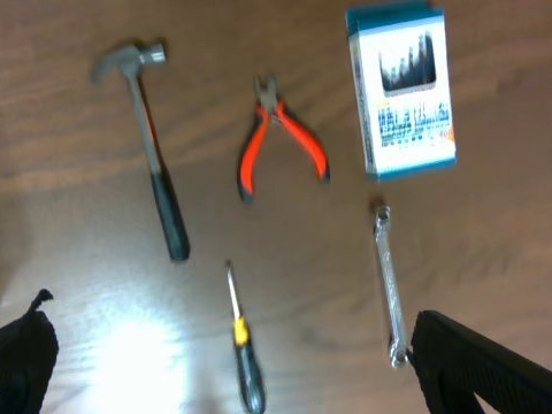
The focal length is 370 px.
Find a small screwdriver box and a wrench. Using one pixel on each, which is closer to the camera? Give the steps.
Small screwdriver box: at (396, 30), depth ≈ 30.7 cm
Wrench: at (398, 332), depth ≈ 36.5 cm
Comparison: 30.7 < 36.5
Closer to the camera: small screwdriver box
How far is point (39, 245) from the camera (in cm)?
32.1
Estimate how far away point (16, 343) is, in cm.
8.1
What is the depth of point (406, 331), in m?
0.373
